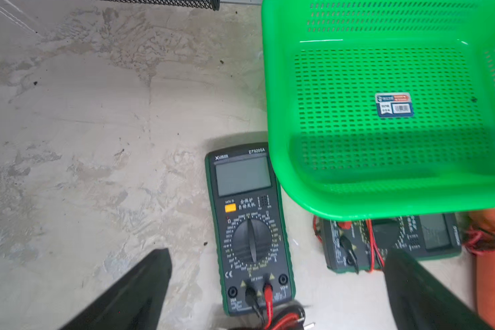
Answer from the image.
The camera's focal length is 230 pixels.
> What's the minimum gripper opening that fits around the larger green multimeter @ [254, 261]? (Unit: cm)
Probably around 7.7 cm.
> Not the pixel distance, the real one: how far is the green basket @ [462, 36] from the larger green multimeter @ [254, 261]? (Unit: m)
Close to 0.432 m.
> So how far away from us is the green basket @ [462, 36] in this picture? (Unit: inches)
I'd say 13.9 in.
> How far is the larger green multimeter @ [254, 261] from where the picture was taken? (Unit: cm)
24.5 cm or so.
